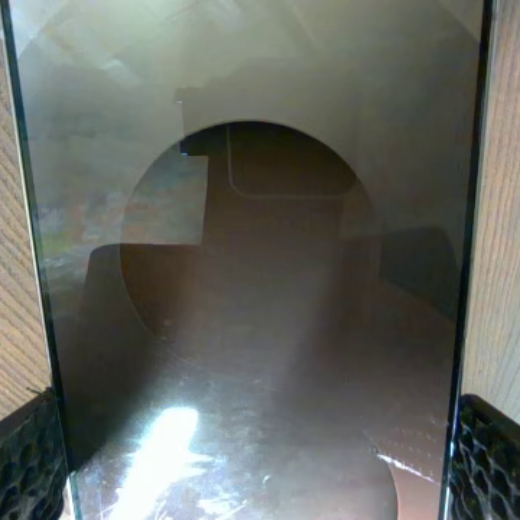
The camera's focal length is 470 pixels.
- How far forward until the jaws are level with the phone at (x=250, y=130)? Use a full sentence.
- Depth-wise, along the approach, the phone at (x=250, y=130) lies in front of the fingers by 0.8 cm.
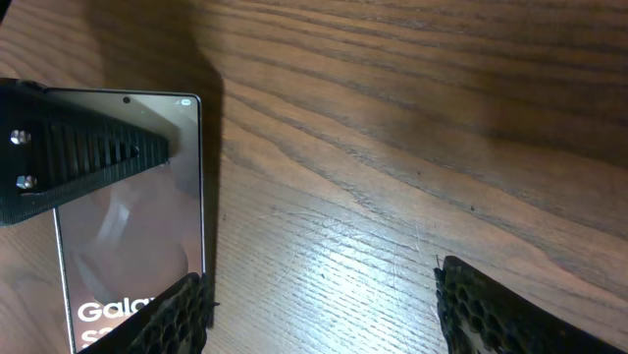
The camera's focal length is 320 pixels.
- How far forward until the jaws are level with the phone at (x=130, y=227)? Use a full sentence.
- Depth-wise, along the approach, the phone at (x=130, y=227) lies in front of the fingers by 8.6 cm.
